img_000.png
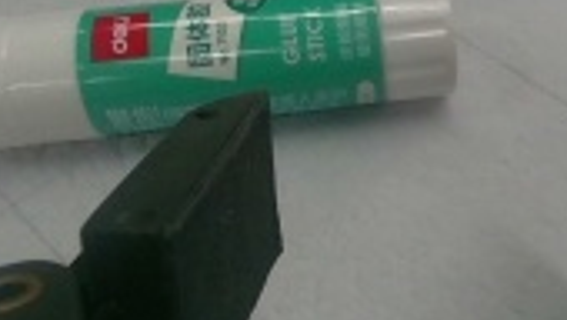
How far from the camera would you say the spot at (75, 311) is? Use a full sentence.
The scene depth at the spot at (75, 311) is 6.8 centimeters.

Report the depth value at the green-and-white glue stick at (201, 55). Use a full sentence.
The green-and-white glue stick at (201, 55) appears at a camera distance of 14.0 centimeters.

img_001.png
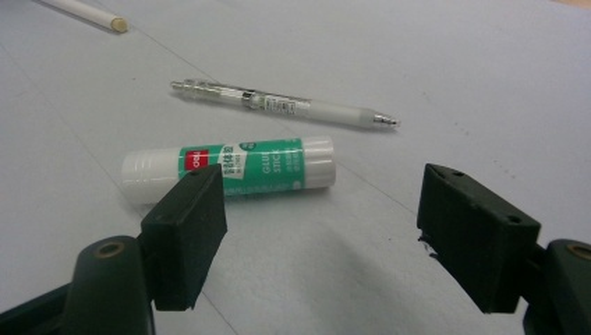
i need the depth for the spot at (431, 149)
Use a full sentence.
The spot at (431, 149) is at a depth of 17.2 centimeters.

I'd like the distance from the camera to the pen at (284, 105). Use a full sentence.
Measured from the camera, the pen at (284, 105) is 18.6 centimeters away.

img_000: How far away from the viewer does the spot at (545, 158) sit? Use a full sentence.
Looking through the camera, the spot at (545, 158) is about 14.3 centimeters away.

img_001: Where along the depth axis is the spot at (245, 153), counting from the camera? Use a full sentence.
Seen from the camera, the spot at (245, 153) lies at a depth of 13.9 centimeters.

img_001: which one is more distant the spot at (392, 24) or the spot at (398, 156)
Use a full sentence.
Out of the spot at (392, 24) and the spot at (398, 156), the one further from the camera is the spot at (392, 24).

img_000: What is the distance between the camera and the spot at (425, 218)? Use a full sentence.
The spot at (425, 218) appears at a camera distance of 14.0 centimeters.

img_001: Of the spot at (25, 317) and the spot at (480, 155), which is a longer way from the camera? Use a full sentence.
Comparing how far the spot at (25, 317) and the spot at (480, 155) are from the camera, the farther is the spot at (480, 155).

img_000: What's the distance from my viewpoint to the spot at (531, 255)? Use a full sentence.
Seen from the camera, the spot at (531, 255) lies at a depth of 13.2 centimeters.

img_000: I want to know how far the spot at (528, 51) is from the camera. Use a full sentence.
The distance from the camera to the spot at (528, 51) comes out to 15.9 centimeters.

